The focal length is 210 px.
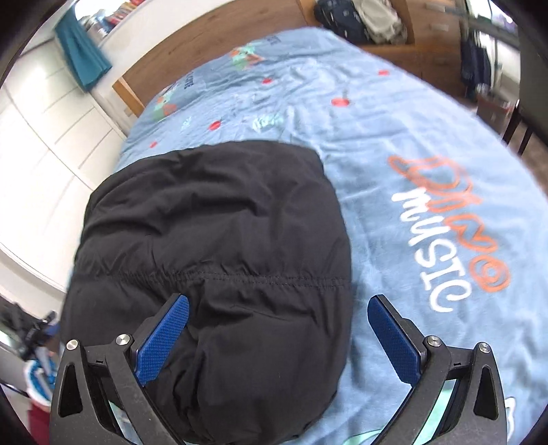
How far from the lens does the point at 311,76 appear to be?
1.589ft

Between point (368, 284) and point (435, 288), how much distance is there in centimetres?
6.9

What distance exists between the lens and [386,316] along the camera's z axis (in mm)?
86

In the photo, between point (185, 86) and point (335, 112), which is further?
point (185, 86)

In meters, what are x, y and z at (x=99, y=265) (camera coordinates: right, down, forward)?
(-0.197, 0.035, 0.168)

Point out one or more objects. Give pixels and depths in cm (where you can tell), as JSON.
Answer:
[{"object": "blue printed sheet", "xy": [394, 144], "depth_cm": 25.7}, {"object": "jacket", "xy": [212, 240]}]

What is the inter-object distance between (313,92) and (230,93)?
0.415m

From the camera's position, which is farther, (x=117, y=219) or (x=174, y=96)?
(x=174, y=96)

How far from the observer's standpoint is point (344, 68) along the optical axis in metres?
0.480

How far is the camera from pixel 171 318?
0.087m

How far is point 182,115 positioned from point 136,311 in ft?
3.023

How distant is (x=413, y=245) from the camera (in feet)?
0.604

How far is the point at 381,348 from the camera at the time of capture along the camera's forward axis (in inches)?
5.97

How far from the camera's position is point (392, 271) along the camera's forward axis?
18.3 centimetres

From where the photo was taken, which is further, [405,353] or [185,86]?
[185,86]

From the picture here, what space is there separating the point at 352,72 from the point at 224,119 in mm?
402

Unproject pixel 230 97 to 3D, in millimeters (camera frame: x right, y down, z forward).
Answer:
(-175, -494, 638)

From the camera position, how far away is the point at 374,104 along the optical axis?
330 millimetres
